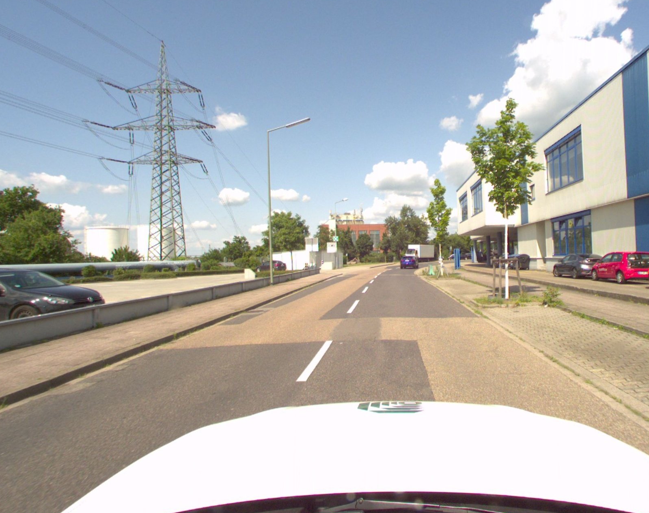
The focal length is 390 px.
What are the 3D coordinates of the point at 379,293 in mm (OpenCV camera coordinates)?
(2294, 1447, 15600)

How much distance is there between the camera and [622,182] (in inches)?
715

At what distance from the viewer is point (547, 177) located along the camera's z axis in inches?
1106

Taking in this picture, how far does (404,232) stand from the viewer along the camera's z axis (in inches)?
3079

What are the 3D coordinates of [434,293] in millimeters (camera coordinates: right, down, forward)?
(4401, 1440, 15083)

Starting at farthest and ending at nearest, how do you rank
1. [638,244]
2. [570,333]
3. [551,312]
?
[638,244] → [551,312] → [570,333]

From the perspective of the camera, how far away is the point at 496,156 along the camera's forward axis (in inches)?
452

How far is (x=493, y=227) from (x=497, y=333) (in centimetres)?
3305

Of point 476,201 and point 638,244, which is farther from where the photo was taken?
point 476,201

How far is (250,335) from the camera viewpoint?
7.90m

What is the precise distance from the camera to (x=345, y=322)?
8.89 m

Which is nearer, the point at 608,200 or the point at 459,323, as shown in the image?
the point at 459,323

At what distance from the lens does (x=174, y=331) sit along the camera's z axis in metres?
9.00

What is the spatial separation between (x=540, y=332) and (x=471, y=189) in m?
40.5

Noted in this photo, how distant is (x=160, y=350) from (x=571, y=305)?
30.1ft

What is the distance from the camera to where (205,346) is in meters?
7.10

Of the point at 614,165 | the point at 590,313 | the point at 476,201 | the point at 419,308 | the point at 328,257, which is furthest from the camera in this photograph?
the point at 328,257

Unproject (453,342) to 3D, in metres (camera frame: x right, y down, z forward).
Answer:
(2.18, 1.42, 6.33)

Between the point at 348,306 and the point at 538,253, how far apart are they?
2647 centimetres

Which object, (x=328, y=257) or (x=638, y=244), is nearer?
(x=638, y=244)

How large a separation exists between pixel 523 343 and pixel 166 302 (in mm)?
10290

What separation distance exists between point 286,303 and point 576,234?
21336 millimetres

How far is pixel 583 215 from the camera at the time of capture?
23.0 metres
